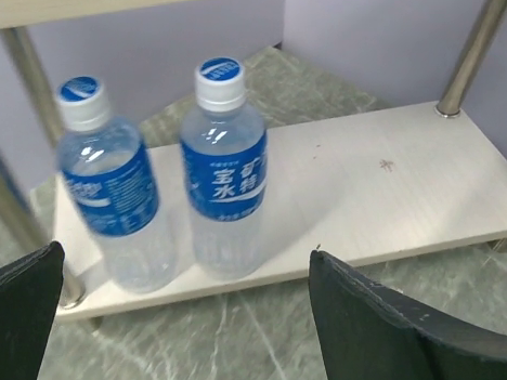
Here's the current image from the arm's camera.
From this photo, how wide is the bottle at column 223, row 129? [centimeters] Approximately 6 centimeters.
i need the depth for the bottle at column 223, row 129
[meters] 0.27 meters, roughly.
